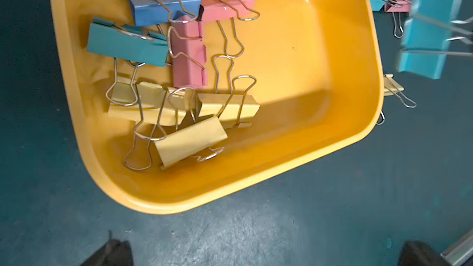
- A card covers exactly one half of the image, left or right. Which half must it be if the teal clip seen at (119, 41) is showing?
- Right
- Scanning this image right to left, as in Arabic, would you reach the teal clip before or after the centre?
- After
